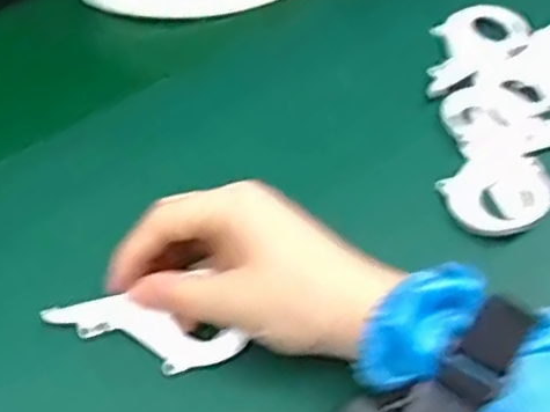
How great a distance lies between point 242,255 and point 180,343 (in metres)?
0.06

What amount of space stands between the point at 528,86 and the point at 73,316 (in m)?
0.30

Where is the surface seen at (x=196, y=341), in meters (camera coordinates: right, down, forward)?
(-0.038, 0.065, 0.366)

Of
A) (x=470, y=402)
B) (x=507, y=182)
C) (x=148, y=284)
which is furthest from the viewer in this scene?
(x=507, y=182)

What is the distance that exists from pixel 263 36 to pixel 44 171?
0.20 m

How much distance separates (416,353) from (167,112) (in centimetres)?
35.7

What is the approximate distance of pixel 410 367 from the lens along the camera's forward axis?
0.31 metres

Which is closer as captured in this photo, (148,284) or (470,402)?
(470,402)

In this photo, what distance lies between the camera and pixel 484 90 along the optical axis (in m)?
0.49

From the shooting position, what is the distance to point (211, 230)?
34.7cm

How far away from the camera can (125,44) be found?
1.891 feet

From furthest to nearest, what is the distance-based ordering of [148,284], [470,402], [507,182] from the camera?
[507,182] → [148,284] → [470,402]

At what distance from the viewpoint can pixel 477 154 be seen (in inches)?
18.17

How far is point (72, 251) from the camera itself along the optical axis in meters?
0.60

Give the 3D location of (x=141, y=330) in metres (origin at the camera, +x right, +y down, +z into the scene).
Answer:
(-0.065, 0.060, 0.366)

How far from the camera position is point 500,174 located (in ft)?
1.49

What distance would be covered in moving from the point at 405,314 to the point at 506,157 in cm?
18.7

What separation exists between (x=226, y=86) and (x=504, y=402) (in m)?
0.37

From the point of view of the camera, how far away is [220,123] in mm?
628

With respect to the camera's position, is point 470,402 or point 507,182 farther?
point 507,182

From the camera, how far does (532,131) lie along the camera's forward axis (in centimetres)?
47.9

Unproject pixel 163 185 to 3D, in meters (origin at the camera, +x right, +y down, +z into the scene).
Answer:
(-0.092, -0.016, 0.630)
